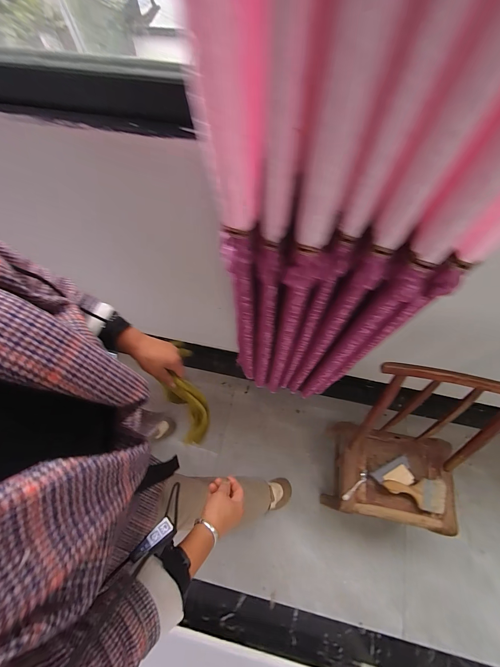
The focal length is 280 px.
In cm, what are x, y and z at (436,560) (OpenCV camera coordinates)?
(71.1, 86.5, 105.6)

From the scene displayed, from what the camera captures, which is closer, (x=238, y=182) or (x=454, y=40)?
(x=454, y=40)

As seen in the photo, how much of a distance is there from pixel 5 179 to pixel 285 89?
0.705 m

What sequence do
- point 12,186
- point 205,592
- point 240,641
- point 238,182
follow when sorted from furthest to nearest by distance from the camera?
point 205,592
point 240,641
point 12,186
point 238,182

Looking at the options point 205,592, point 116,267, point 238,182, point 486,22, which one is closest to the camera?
point 486,22

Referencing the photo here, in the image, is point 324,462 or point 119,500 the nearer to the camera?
point 119,500

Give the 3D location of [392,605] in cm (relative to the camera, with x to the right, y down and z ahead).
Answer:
(52.2, 99.9, 101.5)

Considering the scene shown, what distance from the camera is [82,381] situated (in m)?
0.234

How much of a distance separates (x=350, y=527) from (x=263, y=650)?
499 mm

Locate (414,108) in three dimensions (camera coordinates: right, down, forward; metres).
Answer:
(0.123, -0.167, 0.206)

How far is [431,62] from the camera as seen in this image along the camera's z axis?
18.3 centimetres

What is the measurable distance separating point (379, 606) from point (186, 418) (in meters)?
1.052

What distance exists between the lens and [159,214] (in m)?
0.659

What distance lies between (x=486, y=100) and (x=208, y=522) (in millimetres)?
595

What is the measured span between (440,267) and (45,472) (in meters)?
0.425

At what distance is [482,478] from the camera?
114.2 cm

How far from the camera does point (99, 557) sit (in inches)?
8.82

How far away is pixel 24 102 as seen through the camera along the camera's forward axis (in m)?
0.431

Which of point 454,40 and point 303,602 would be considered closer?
point 454,40

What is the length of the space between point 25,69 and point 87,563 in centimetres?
61.4

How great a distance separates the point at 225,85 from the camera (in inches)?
7.93

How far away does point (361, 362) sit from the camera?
120.5 cm

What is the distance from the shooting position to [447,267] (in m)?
0.324
